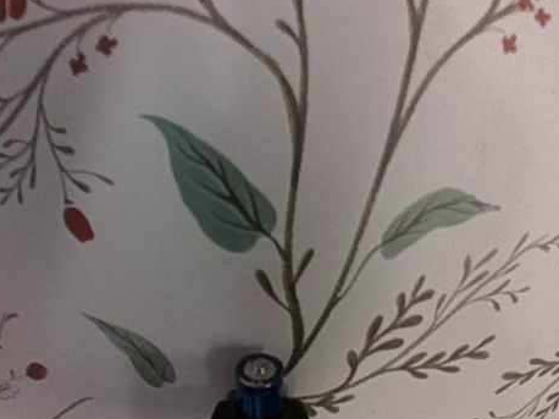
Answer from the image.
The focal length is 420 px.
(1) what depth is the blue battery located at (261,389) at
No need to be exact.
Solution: 85 millimeters
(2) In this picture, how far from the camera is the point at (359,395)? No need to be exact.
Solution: 98 millimeters
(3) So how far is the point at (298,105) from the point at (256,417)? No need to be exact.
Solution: 68 millimeters
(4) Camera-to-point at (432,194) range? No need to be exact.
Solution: 79 millimeters
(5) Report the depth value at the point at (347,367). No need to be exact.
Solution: 94 millimeters
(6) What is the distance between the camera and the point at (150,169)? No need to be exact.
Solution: 76 millimeters
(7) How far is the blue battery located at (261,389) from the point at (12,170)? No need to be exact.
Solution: 71 millimeters
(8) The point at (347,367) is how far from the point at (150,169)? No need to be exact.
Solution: 63 millimeters
